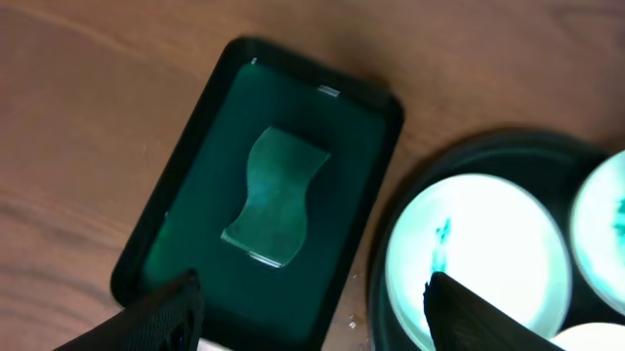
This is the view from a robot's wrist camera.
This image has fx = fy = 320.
- what depth is the green sponge at (276, 195) at
(in millimeters) Number only.
= 303
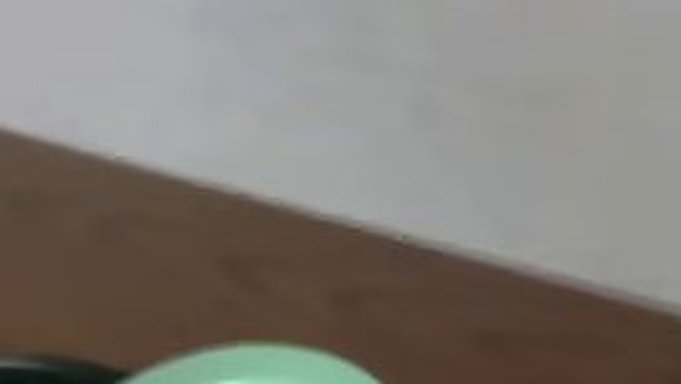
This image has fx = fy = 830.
- what depth is point (305, 331) at
(in millimeters) Number only.
= 555
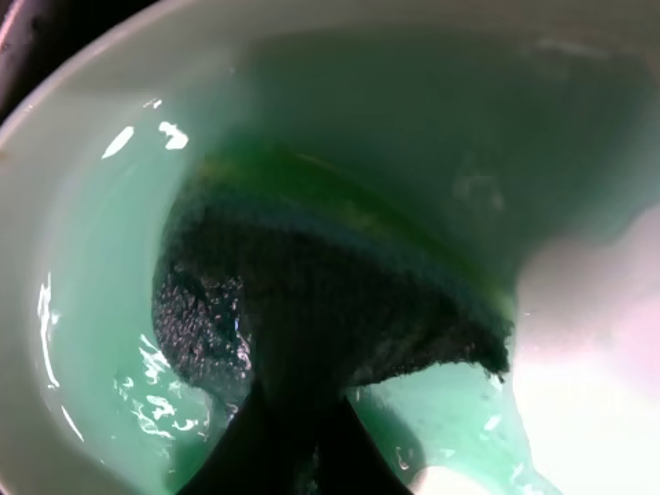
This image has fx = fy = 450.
- what depth is the yellow-green backing at (327, 193) at
(in millimeters) Number only.
= 84
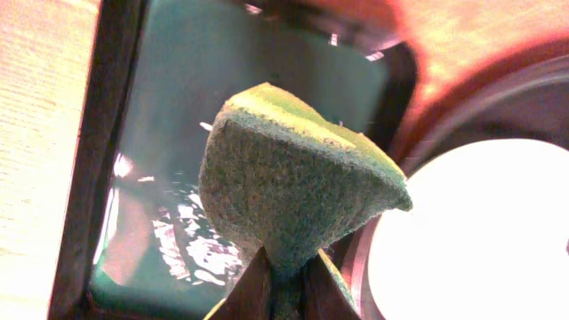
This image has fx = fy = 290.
- what depth is the bright white plate at (481, 232) at
(in millimeters) Number only.
= 254
